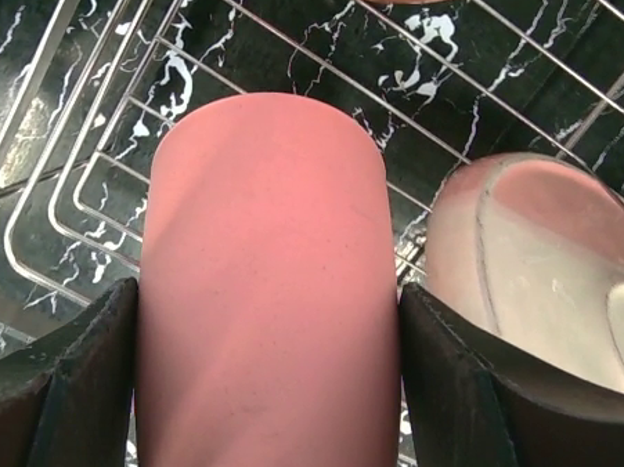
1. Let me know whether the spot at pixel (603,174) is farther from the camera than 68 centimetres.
No.
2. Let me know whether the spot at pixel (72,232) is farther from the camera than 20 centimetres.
Yes.
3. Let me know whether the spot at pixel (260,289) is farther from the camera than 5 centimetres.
Yes.
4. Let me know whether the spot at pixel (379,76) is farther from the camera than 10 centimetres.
Yes.
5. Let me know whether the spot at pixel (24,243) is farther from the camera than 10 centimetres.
Yes.
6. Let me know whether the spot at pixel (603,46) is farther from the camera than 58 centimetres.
No.
